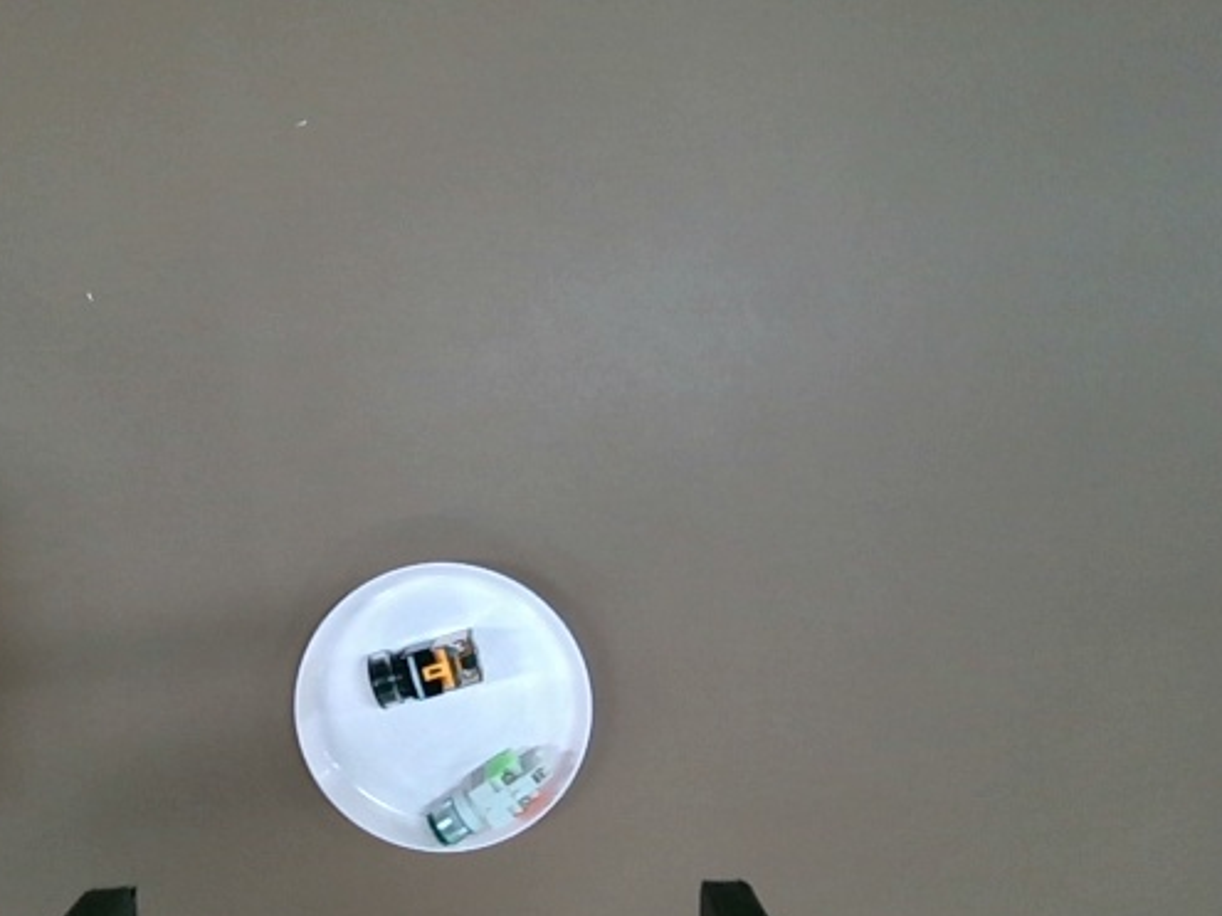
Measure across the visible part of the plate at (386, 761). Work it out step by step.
Actual size ≈ 18.6 cm
Opposite edges: (295, 707), (591, 707)
Size in the image = 591 - 295 = 296 px
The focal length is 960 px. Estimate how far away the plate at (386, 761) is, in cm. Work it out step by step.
Depth = focal length · actual size / size in the image = 960 · 18.6 / 296 = 60.3 cm
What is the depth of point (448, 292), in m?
0.583
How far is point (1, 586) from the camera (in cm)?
60.4
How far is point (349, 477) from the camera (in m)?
0.596
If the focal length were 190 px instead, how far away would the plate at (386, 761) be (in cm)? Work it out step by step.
Depth = focal length · actual size / size in the image = 190 · 18.6 / 296 = 11.9 cm
